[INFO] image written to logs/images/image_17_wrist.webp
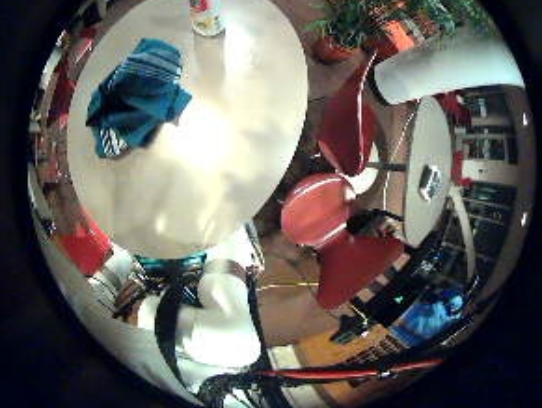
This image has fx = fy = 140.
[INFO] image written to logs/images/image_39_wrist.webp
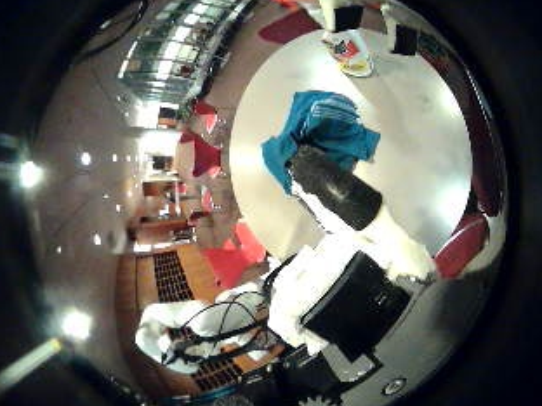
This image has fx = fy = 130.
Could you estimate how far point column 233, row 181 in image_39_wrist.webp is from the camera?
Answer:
Somewhere near 68.6 cm.
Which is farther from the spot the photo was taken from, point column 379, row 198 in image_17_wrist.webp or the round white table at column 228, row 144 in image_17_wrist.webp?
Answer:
Probably point column 379, row 198 in image_17_wrist.webp.
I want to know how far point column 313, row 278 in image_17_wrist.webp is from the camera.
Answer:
152.4 cm.
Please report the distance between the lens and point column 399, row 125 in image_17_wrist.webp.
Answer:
Point column 399, row 125 in image_17_wrist.webp sits about 120.9 cm away.
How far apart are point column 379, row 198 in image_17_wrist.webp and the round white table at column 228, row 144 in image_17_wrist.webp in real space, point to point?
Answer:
Best guess: 186.9 cm.
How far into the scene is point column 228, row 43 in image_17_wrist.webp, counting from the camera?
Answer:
It's about 18.1 cm away.
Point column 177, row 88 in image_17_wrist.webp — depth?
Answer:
It's roughly 20.2 cm from the lens.
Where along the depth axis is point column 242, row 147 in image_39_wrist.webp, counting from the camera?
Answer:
60.8 cm.
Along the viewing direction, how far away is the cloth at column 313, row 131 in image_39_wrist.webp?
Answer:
Its depth is about 24.4 cm.
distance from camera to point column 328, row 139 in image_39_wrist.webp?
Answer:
Roughly 26.7 cm from the viewpoint.
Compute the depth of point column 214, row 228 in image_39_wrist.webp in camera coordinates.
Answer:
Roughly 295.9 cm.
